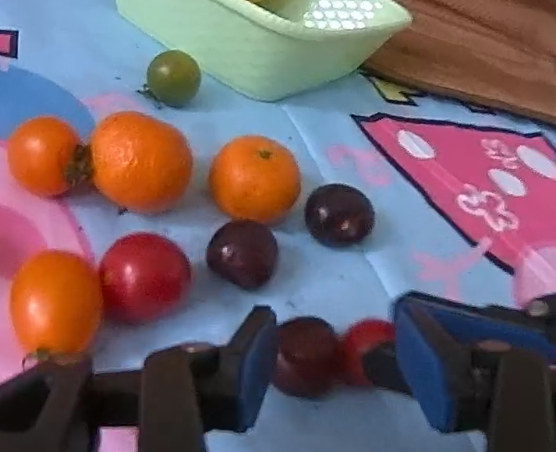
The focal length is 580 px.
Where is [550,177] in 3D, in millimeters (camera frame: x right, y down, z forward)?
(202, -35, 399)

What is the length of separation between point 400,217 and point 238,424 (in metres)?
0.20

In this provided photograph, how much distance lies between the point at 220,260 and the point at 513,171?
26.0 cm

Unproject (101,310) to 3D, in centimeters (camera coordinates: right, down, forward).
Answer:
(-5.3, 2.6, 16.8)

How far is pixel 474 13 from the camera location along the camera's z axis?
1.847 feet

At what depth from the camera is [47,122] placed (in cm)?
20.1

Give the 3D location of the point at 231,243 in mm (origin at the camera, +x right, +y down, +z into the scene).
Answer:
(-17, 6, 205)

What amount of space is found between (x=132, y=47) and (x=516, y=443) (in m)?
0.30

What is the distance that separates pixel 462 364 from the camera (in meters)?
0.11

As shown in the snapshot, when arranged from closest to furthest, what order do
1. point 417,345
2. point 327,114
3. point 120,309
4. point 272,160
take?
point 417,345
point 120,309
point 272,160
point 327,114

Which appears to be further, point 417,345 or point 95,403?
point 417,345

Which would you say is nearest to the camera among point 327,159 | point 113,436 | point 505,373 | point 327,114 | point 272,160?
point 505,373

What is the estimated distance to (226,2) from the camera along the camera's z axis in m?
0.27

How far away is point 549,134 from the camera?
46.4 cm

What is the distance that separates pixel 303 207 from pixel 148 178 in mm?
82

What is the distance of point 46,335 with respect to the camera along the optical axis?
0.15 metres

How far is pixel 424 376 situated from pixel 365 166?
0.20 meters

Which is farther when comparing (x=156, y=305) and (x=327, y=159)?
(x=327, y=159)

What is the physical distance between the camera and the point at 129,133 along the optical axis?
0.20 metres

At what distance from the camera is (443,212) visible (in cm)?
30.7

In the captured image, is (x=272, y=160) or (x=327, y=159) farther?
(x=327, y=159)

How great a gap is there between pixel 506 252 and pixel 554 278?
3.3 centimetres

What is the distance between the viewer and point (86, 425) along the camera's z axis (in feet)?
0.29
